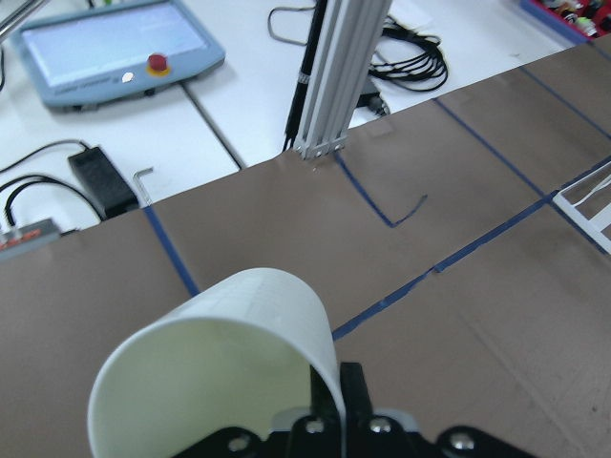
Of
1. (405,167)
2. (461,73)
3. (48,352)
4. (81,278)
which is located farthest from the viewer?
(461,73)

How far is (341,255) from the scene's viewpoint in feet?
1.679

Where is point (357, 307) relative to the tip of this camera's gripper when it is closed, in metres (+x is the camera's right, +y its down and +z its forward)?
(0.041, 0.025, 0.316)

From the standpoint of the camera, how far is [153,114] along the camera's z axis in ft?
2.274

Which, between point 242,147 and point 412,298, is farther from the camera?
point 242,147

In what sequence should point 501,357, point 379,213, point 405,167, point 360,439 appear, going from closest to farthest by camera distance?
point 360,439 < point 501,357 < point 379,213 < point 405,167

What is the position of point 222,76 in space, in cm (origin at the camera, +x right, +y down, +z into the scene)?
(-14.9, -27.1, 77.8)

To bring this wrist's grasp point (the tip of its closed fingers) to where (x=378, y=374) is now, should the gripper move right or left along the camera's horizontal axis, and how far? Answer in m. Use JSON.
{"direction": "right", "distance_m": 0.057}

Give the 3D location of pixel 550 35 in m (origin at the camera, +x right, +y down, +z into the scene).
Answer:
(0.598, -0.482, 1.088)

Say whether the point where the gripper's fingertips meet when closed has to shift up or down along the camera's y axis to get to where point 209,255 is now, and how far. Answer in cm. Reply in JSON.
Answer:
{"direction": "up", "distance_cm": 3.1}

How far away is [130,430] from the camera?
0.142 meters

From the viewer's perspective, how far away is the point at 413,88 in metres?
0.859

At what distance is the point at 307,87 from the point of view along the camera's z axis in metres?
0.514

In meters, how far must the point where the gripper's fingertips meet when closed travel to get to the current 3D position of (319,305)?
0.041

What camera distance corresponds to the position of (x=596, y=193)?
2.131 feet

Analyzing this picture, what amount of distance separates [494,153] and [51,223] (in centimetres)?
61.8

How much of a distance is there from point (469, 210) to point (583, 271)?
0.529 ft

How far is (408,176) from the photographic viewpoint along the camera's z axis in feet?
1.990

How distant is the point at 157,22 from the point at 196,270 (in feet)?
1.764

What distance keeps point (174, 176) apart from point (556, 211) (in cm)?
54.1

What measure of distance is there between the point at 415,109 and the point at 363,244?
11.37 inches

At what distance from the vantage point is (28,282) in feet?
1.402

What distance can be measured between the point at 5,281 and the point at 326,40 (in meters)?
0.396

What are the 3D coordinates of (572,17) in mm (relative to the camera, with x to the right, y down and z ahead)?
(658, -531, 1096)

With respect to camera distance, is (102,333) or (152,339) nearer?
(152,339)

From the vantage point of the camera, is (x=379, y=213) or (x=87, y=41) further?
(x=87, y=41)

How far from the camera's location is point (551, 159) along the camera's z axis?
2.255ft
